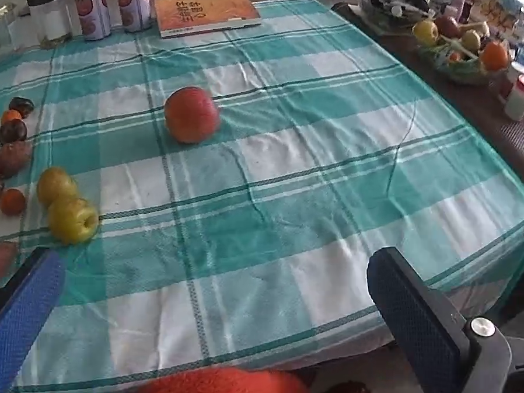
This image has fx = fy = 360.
> In a camera coordinate system whose z axis points into the scene, would the large red-orange fruit at pixel <190, 111> sit at a lower z than the orange book?
yes
> Suppose a cable pulls the large red-orange fruit at pixel <190, 111> and the orange book toward the lens at the same speed. Does the orange book arrive first?
no
